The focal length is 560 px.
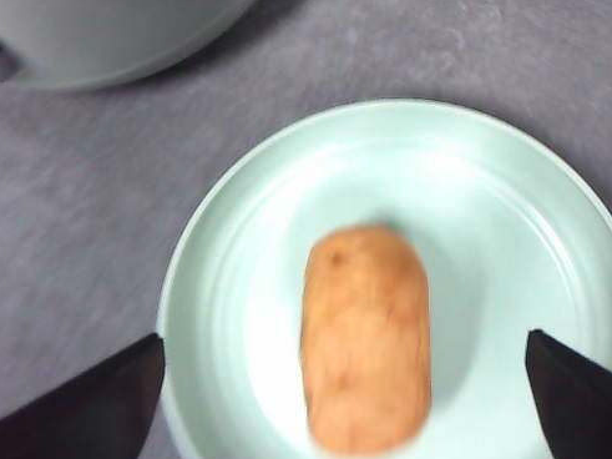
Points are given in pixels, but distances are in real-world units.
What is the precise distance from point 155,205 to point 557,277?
0.633 ft

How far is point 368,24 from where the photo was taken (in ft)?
0.917

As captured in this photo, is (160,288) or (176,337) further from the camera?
(160,288)

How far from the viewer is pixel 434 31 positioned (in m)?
0.272

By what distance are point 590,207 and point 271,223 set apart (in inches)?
5.45

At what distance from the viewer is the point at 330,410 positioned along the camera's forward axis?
206 millimetres

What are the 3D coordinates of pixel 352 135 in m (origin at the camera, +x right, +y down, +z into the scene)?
(0.021, -0.043, 0.255)

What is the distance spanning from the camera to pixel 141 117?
296 mm

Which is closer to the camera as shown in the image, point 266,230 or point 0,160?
point 266,230

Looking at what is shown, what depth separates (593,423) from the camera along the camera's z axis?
95mm

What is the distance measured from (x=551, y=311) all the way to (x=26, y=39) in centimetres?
23.7

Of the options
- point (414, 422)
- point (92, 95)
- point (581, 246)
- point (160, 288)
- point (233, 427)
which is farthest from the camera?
point (92, 95)

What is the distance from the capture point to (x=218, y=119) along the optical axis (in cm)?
28.8

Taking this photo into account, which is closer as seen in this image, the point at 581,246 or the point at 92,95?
the point at 581,246

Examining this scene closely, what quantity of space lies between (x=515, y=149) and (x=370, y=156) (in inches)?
2.51

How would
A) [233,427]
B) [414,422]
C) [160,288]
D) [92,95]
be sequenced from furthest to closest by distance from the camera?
[92,95], [160,288], [233,427], [414,422]

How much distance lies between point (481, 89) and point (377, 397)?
15.3 centimetres

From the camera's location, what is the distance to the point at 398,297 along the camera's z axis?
0.205m

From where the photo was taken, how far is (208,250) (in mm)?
260

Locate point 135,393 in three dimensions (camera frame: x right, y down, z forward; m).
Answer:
(-0.032, 0.031, 0.112)

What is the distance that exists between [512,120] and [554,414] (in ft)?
0.589

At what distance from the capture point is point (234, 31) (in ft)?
0.962

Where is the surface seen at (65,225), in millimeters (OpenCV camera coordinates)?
(-121, -2, 296)
